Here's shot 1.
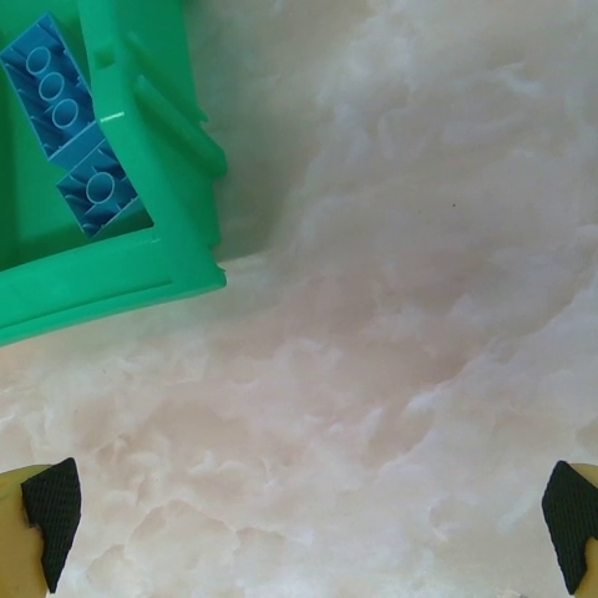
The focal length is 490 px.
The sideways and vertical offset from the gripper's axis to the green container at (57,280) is eighty-nine millimetres to the left and four millimetres up.
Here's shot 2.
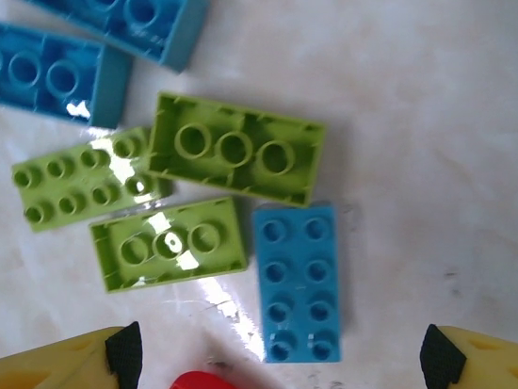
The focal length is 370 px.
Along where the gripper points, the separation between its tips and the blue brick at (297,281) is fifty-one millimetres.
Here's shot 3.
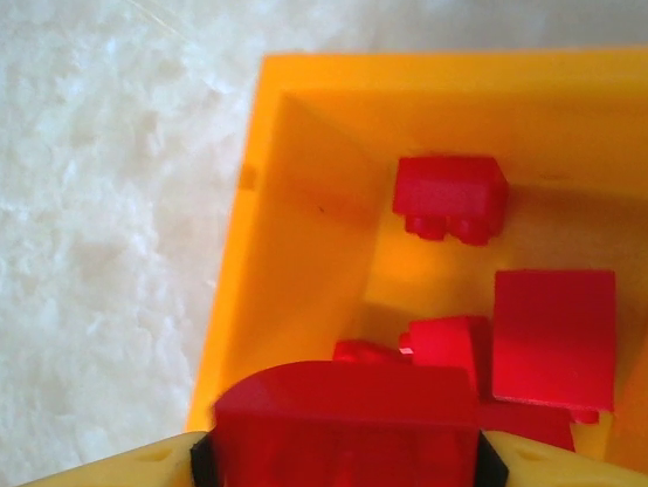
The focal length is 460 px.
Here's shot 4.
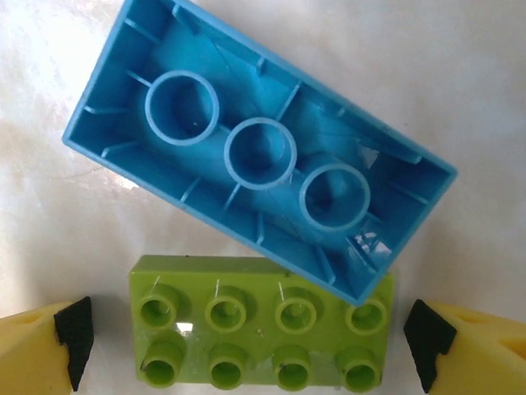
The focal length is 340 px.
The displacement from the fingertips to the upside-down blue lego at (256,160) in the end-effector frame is one millimetre to the right, forty-five millimetres up and four millimetres forward.
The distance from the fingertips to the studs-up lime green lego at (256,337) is eight millimetres.
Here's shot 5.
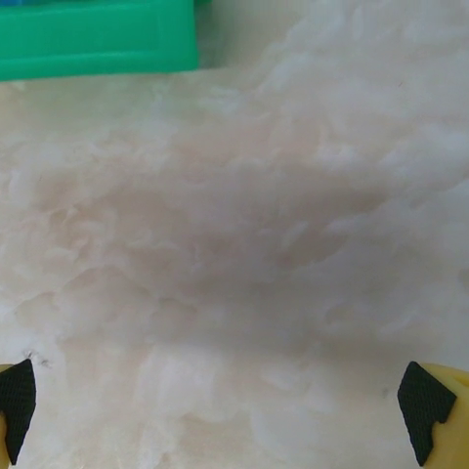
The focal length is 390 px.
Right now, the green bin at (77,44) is one hundred forty-five millimetres from the gripper tips.
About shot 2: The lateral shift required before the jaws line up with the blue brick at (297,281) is seven millimetres to the right.
